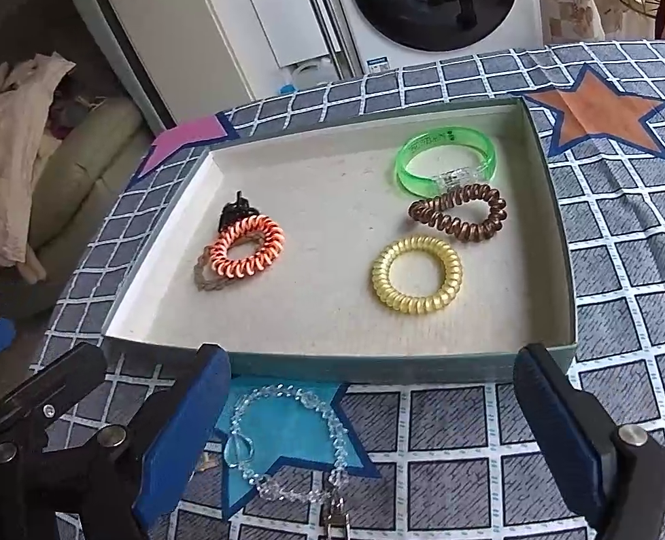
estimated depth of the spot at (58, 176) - 87.1 cm
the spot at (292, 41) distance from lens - 119.3 cm
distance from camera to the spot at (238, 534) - 18.2 cm
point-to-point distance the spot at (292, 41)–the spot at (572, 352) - 131.2 cm
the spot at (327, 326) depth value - 24.5 cm
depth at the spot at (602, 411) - 7.4 cm
